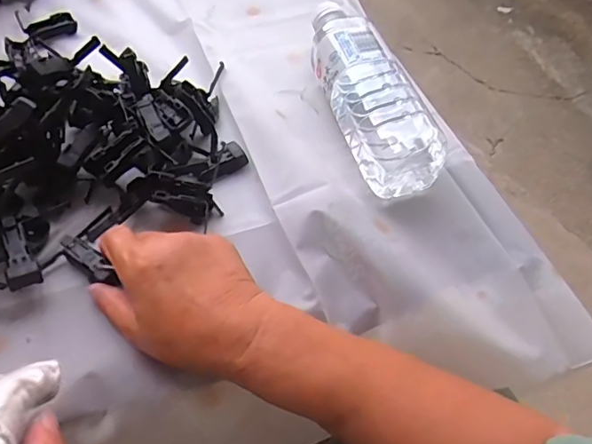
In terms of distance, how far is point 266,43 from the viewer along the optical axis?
517 millimetres

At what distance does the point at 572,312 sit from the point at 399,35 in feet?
4.107

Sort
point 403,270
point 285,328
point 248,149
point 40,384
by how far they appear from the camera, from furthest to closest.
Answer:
point 248,149 > point 403,270 > point 285,328 > point 40,384

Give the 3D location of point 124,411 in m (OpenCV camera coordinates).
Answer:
(-0.105, 0.116, 0.313)

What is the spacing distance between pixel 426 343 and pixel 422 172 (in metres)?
0.132

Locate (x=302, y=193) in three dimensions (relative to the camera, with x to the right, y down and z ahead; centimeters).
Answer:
(0.5, -2.2, 39.1)

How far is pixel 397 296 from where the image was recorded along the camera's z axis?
36.1 centimetres

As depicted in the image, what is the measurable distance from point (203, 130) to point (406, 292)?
21.3 centimetres

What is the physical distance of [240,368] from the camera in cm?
29.1

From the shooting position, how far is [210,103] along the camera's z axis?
457mm

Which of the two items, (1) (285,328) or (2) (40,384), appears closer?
(2) (40,384)

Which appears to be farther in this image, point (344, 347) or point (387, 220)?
point (387, 220)

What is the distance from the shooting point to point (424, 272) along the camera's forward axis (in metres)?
0.370

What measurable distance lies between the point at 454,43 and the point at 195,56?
3.727ft

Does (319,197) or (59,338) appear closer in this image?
(59,338)

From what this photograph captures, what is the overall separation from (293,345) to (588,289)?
96.7cm

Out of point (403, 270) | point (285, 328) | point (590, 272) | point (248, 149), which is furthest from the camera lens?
point (590, 272)

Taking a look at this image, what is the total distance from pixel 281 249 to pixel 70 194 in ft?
0.548

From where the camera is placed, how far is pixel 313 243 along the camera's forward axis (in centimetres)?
37.0

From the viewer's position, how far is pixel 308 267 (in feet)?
1.179

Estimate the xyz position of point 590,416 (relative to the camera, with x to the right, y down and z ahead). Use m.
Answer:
(0.489, 0.322, 0.858)

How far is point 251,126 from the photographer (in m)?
0.429

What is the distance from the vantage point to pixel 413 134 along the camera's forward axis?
0.413 meters
